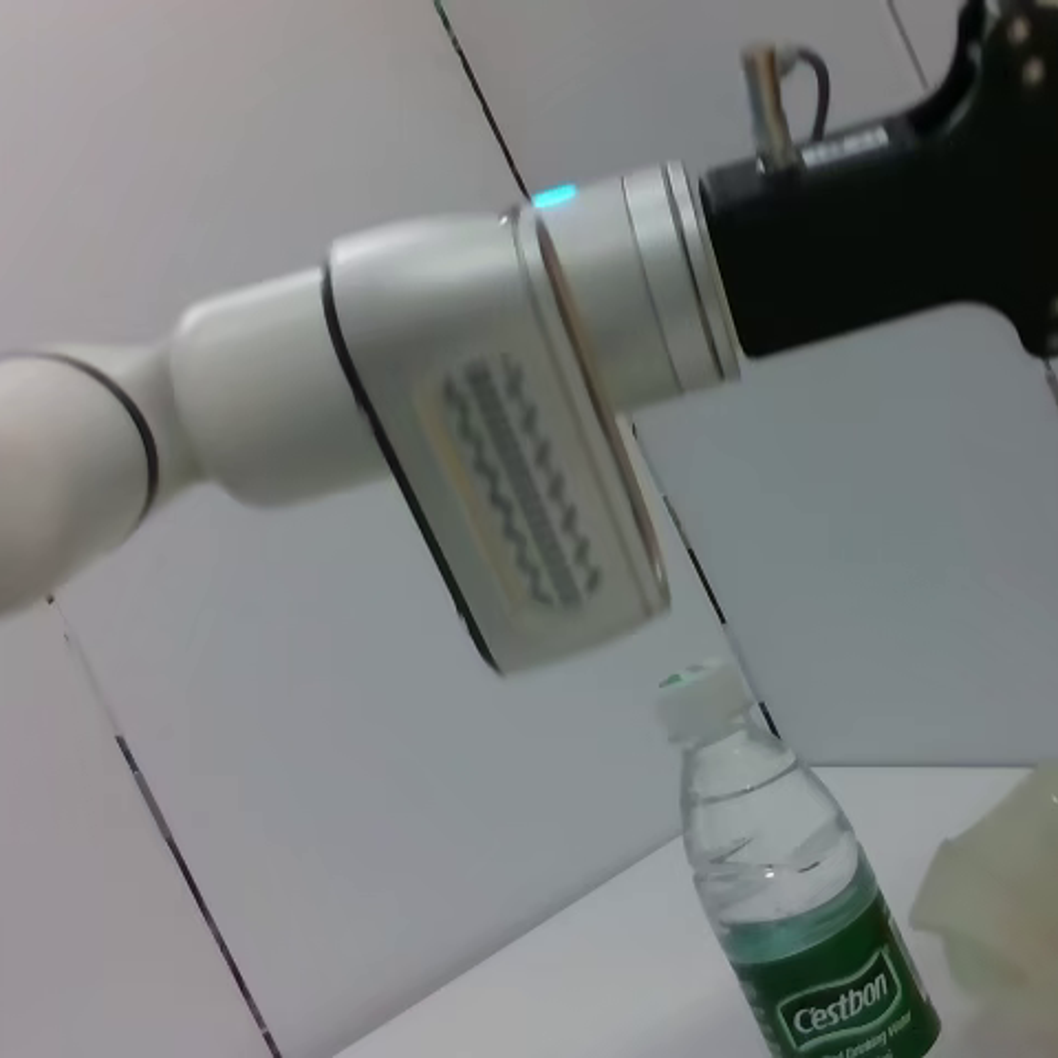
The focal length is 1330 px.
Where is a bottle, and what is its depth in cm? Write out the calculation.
Position in the image: (812, 929)
Edges: (704, 907), (855, 840)
Apparent span = √((855 - 704)² + (907 - 840)²) = 165 px
Real span ≈ 5.8 cm
Distance from the camera = focal length × real span / apparent span = 1330 × 5.8 / 165 = 46.8 cm
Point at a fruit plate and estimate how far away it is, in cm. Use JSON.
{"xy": [999, 884], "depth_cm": 53.6}
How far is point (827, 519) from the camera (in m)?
0.845
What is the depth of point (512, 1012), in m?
0.770
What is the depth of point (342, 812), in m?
0.872
